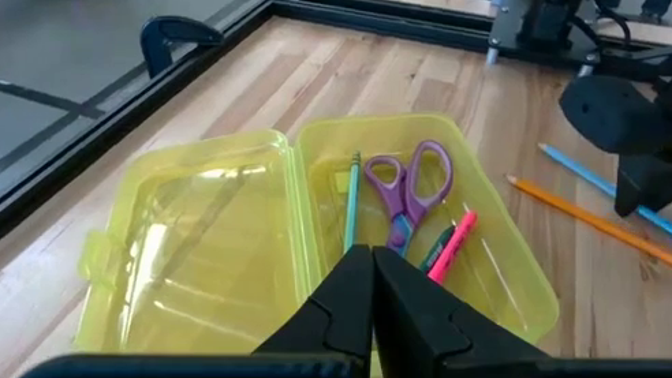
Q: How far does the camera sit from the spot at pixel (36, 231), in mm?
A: around 339 mm
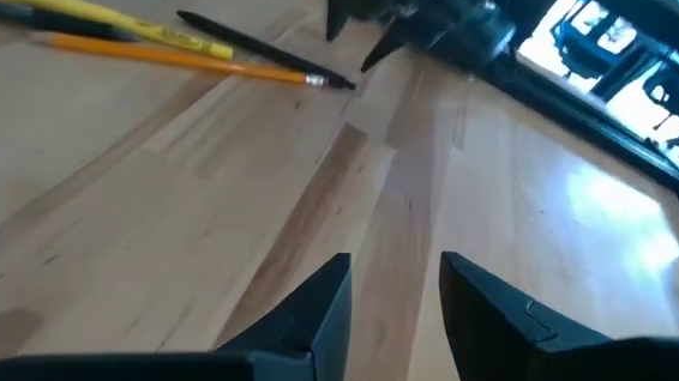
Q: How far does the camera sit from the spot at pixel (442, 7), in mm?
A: around 256 mm
